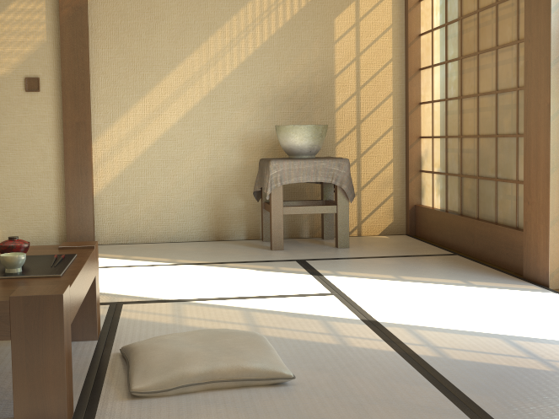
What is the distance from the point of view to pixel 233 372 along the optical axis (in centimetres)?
219

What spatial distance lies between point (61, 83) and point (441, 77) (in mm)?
2624

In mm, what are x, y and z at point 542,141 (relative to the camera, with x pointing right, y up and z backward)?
(1258, 328, -3626)

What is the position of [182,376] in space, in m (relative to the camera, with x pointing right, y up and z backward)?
(-0.28, -0.48, -2.15)

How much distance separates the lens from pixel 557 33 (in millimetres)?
3514

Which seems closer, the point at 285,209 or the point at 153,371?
the point at 153,371

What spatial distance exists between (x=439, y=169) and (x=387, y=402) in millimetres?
3351

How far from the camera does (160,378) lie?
2.14 metres

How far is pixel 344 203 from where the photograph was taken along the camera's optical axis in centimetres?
493

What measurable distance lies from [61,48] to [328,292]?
9.19 ft

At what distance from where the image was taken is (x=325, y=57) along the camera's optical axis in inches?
216

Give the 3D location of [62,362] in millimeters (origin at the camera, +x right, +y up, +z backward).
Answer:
(-541, -383, -1858)

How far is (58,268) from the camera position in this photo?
2236 mm

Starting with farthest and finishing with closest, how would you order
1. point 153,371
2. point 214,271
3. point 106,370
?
point 214,271, point 106,370, point 153,371

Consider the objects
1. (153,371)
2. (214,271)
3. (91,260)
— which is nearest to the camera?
(153,371)

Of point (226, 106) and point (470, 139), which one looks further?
point (226, 106)

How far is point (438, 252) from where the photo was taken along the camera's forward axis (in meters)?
4.73

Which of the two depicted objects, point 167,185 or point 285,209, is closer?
point 285,209

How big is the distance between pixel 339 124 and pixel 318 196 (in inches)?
21.8

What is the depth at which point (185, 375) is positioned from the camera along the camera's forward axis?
2150 mm

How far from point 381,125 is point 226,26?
4.46 ft

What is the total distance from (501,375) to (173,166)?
11.5 ft

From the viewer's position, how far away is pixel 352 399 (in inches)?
82.8
